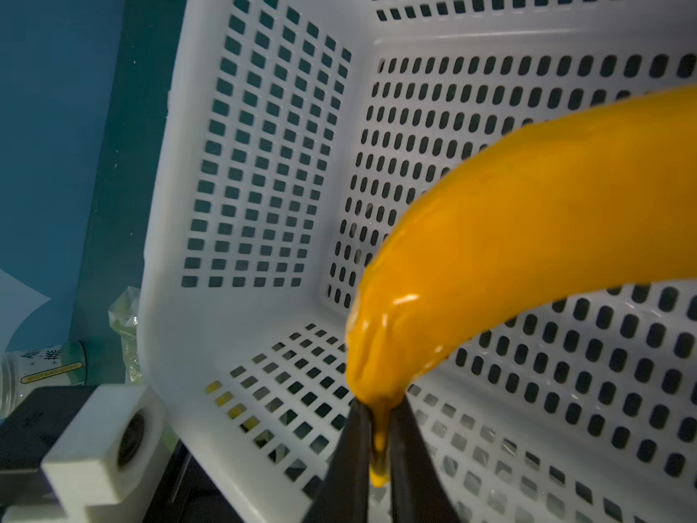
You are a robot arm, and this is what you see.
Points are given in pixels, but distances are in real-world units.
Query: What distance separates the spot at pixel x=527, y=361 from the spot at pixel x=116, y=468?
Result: ~182 mm.
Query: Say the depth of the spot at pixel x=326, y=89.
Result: ~191 mm.
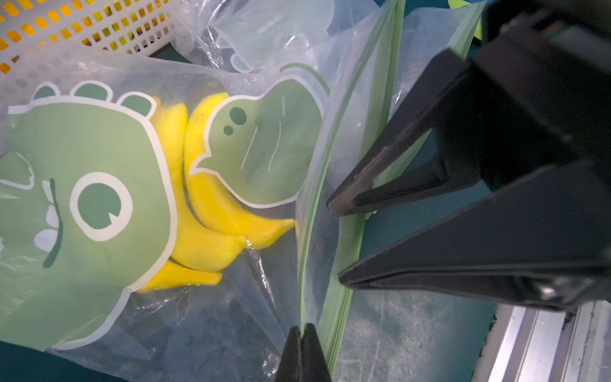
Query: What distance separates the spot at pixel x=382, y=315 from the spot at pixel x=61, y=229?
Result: ~232 mm.
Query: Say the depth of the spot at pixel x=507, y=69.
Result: ~66 mm.
